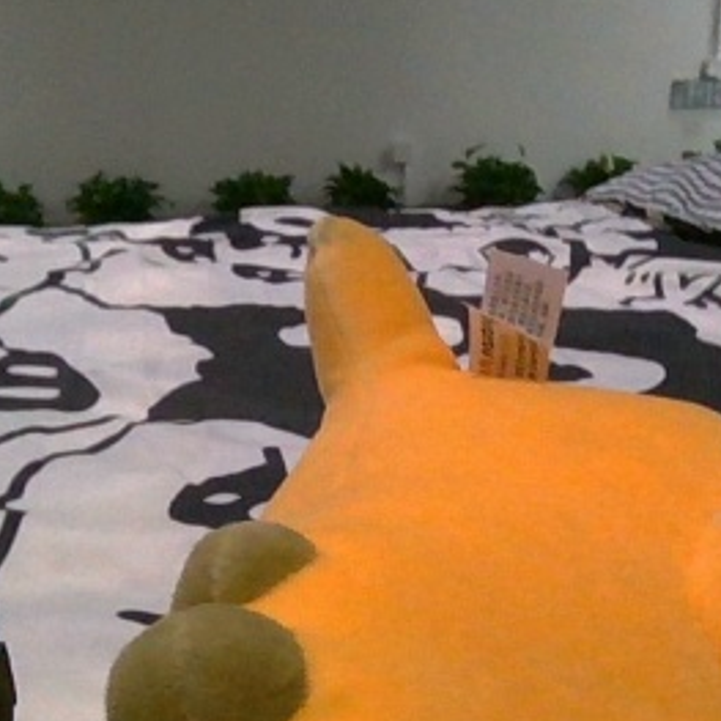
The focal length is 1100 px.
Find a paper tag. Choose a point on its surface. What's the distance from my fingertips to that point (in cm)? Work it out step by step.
Where the fingertips would meet: pixel (447, 679), depth ≈ 10.0 cm
Paper tag: pixel (519, 313), depth ≈ 27.7 cm
Forward = object depth − fingertip depth = 27.7 − 10.0 = 17.7 cm
Right of the fingertips ≈ 3.2 cm
Down from the fingertips ≈ -5.3 cm
Distance = √(forward² + right² + down²) = √(17.7² + 3.2² + (-5.3)²) = 18.8 cm
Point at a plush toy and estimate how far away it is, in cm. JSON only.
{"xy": [582, 673], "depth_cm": 14.4}
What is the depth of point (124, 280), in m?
0.943
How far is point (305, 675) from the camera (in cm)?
12.5
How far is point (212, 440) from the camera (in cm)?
54.9
